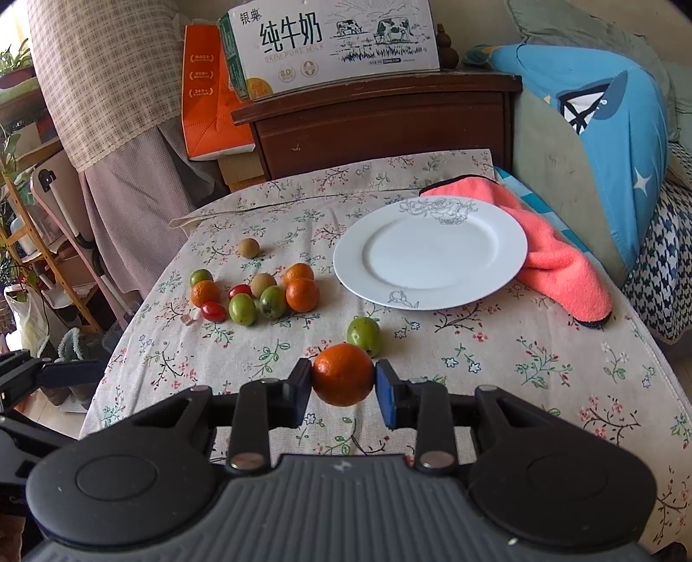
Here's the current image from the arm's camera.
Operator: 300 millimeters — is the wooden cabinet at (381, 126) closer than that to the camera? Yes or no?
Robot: no
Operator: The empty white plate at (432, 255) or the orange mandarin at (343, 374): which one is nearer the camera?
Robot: the orange mandarin
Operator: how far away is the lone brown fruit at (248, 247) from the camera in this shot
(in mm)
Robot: 393 millimeters
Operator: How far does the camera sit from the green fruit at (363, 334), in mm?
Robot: 240 millimeters
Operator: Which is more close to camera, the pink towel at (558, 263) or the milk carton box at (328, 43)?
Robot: the pink towel
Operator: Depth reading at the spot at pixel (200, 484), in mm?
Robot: 46 millimeters
